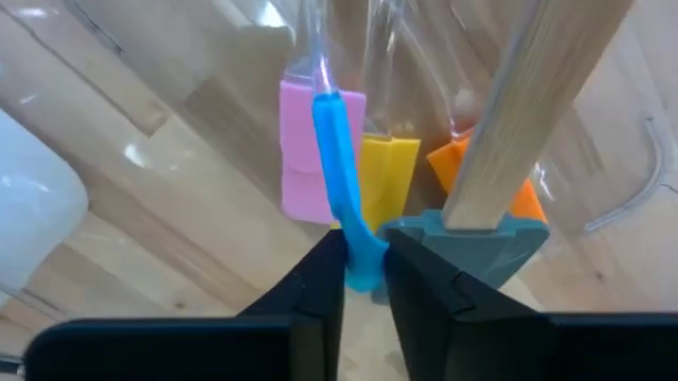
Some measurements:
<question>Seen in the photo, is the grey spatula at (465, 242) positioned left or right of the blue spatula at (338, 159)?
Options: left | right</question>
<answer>right</answer>
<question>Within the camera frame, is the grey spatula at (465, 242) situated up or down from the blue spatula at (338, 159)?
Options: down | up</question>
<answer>down</answer>
